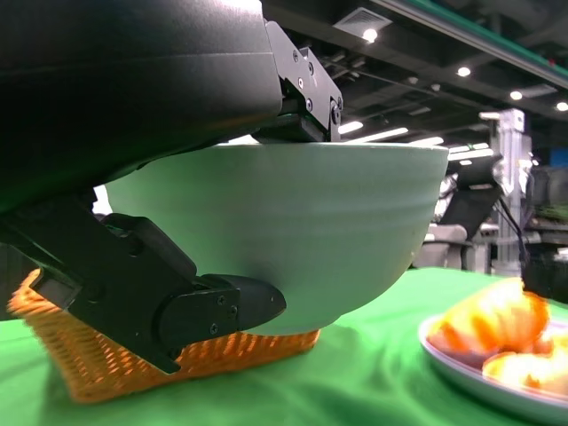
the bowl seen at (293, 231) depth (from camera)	0.11 m.
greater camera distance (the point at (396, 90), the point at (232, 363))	The point at (396, 90).
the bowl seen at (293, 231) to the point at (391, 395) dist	0.23 m.
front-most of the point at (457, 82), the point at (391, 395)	The point at (391, 395).
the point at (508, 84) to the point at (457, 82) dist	0.77 m.
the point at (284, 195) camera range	0.11 m.
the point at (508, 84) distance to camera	4.92 m.
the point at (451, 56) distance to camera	4.33 m.
